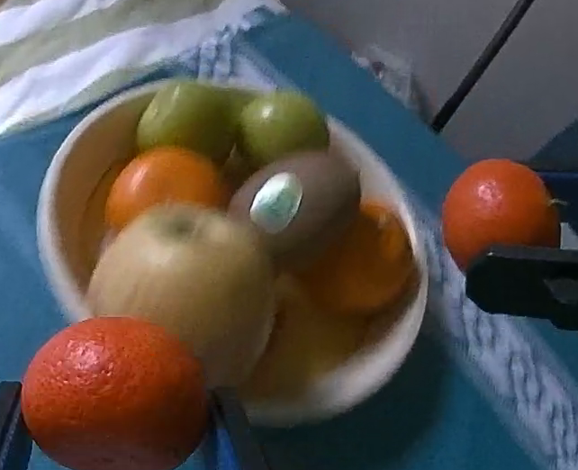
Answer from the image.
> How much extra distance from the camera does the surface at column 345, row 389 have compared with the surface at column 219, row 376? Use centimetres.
about 4.7 cm
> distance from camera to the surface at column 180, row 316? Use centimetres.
about 17.7 cm
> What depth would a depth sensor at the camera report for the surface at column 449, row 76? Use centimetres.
about 89.7 cm
